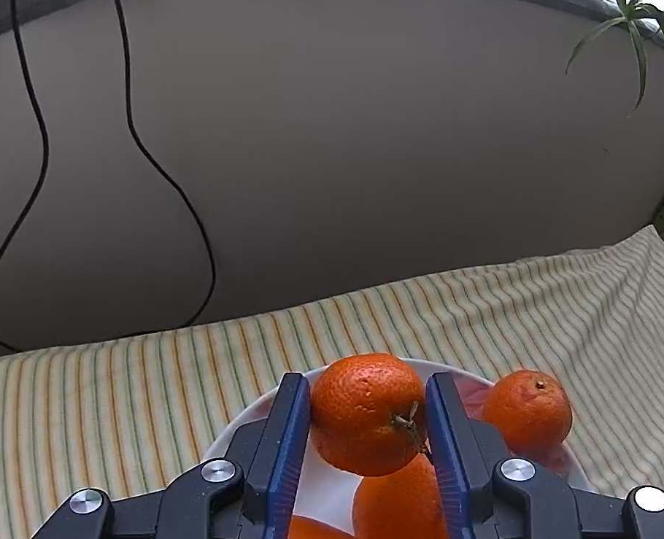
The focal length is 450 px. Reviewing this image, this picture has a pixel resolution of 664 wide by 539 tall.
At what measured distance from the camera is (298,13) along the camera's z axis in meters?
0.269

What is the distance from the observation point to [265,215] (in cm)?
39.1

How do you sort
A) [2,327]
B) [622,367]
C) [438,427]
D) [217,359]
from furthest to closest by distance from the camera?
[2,327], [622,367], [217,359], [438,427]

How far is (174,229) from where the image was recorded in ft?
1.195

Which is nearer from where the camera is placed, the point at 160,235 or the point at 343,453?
the point at 343,453

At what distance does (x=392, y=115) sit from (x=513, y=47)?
131 millimetres

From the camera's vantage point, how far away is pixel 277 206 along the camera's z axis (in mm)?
387

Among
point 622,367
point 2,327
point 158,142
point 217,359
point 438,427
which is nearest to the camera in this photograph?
point 438,427

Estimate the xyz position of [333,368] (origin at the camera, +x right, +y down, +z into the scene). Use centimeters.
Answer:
(0.0, 2.8, 12.5)

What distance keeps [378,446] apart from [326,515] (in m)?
0.088

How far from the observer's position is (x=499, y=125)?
0.402 meters

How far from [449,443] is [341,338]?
165mm

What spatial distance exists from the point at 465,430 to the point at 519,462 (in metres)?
0.016

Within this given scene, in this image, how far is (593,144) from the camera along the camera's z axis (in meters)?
0.473

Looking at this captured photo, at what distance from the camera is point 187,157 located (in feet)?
1.049

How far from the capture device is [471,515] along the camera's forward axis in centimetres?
7.0

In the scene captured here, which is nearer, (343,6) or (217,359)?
(217,359)

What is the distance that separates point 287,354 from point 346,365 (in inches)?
4.78

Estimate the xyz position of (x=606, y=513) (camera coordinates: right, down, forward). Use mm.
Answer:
(51, 47, 64)

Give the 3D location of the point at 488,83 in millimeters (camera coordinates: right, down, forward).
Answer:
(139, -169, 363)

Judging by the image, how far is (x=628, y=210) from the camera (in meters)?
0.630

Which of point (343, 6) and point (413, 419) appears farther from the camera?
point (343, 6)
